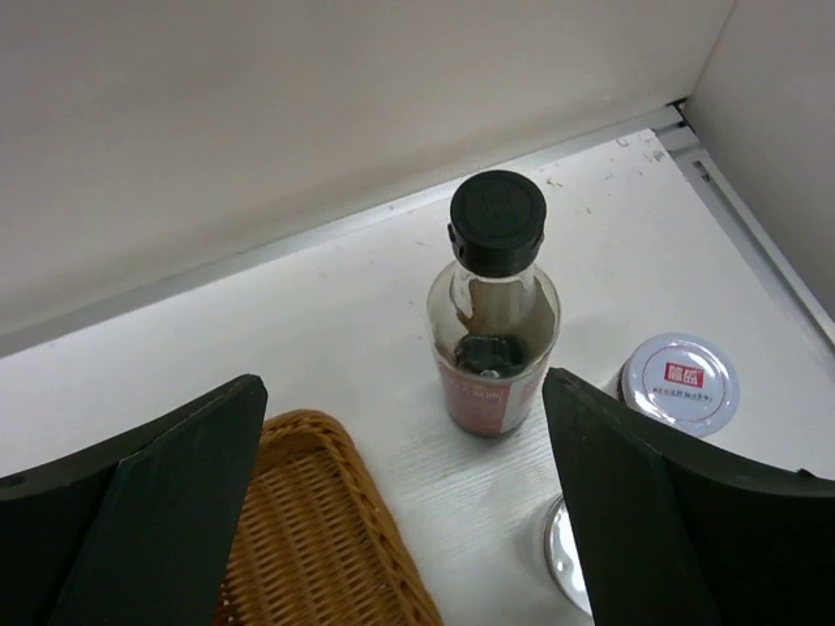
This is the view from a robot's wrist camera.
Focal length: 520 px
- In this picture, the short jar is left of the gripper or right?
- Right
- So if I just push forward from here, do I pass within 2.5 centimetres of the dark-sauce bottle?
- No
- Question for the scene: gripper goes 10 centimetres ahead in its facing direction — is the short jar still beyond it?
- No
